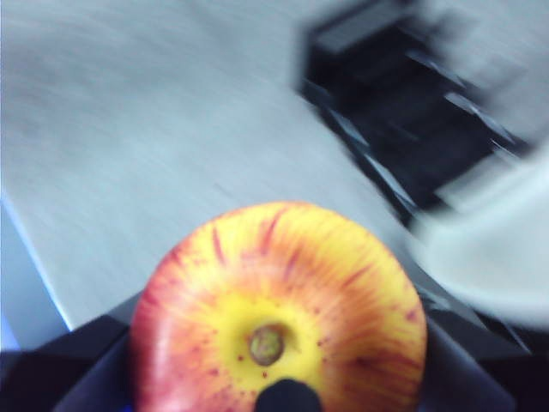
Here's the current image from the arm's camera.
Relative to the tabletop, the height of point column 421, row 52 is 3.0 cm.
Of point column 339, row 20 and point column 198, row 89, point column 339, row 20 is higher.
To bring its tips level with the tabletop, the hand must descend 17.3 cm.
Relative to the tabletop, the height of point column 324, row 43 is 6.1 cm.
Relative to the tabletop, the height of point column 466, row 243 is 6.4 cm.
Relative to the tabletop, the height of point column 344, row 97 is 3.4 cm.
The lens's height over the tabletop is 30.9 cm.
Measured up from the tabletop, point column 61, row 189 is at 0.0 cm.
